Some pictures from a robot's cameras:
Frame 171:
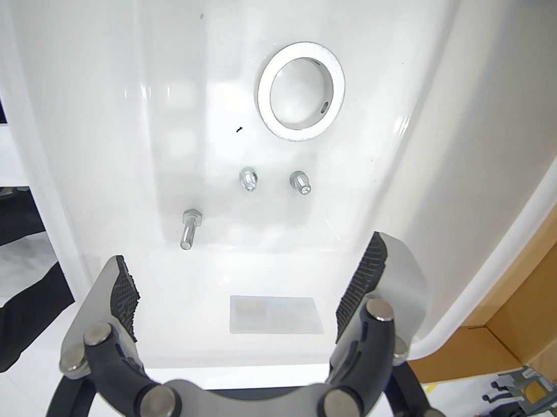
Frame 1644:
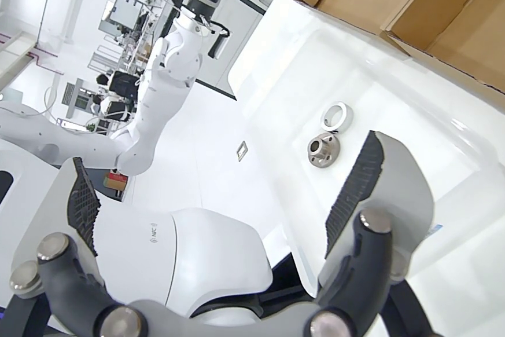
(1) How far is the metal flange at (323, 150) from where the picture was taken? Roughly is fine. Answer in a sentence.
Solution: The depth is 41cm.
